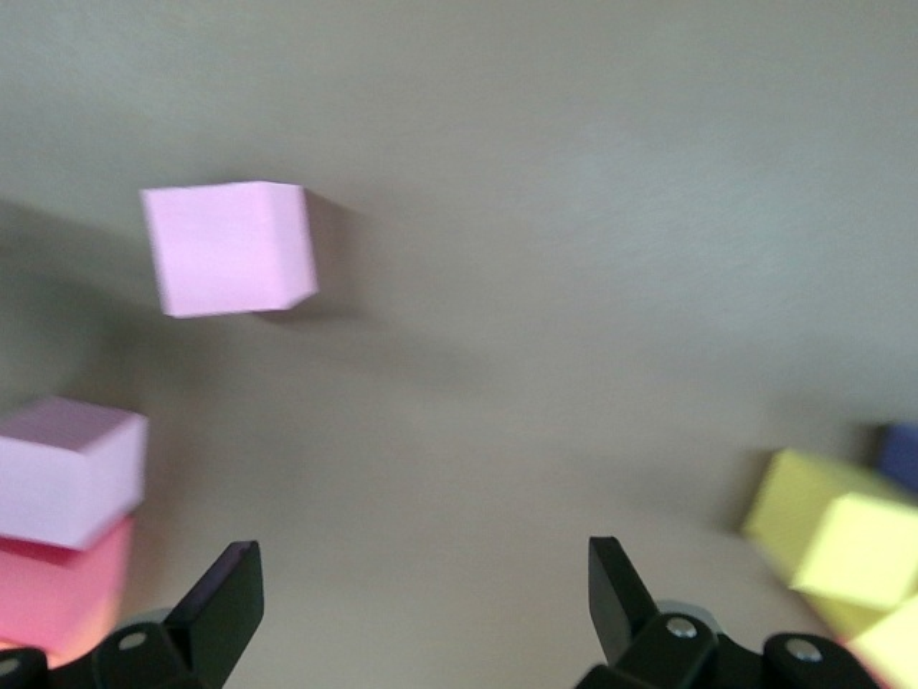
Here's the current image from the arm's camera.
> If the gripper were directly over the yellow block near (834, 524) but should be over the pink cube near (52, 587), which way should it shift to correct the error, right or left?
left
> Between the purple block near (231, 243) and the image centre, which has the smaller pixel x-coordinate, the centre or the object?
the object
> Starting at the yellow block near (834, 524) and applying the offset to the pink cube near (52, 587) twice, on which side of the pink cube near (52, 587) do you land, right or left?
left
